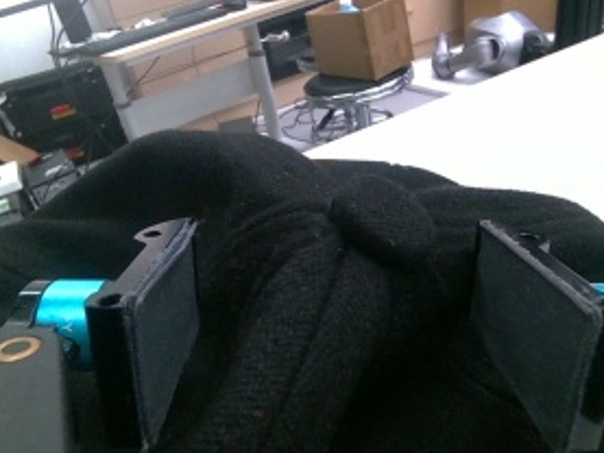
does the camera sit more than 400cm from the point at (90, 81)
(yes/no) no
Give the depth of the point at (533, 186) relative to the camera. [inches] I'd say 10.4in.
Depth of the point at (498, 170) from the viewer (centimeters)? The depth is 28.6cm.
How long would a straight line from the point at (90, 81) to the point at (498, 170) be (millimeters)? About 2483mm, straight-line.
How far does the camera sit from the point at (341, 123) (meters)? About 1.701m.
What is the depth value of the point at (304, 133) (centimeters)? It's about 215.2cm away.
